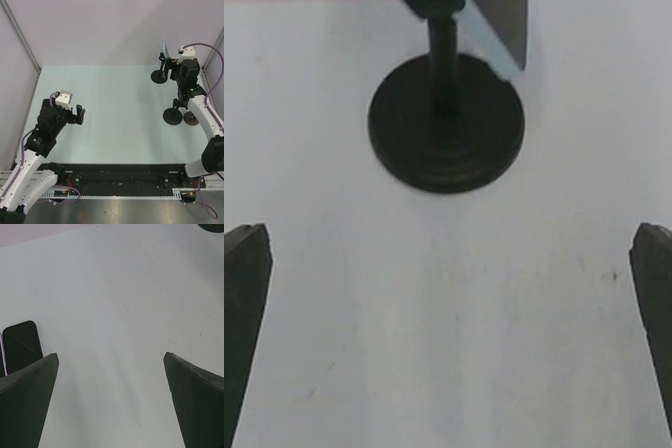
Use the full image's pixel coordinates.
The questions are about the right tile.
Prompt: Depth to the point at (423, 354), please. Answer in centimetres.
Response: 42.1

Prompt: How far does the point at (554, 350) sit from the point at (423, 354), in centimetres?
Response: 8.1

Prompt: From where this photo was taken, how far away is the point at (522, 406), in centimetres?
Response: 40.8

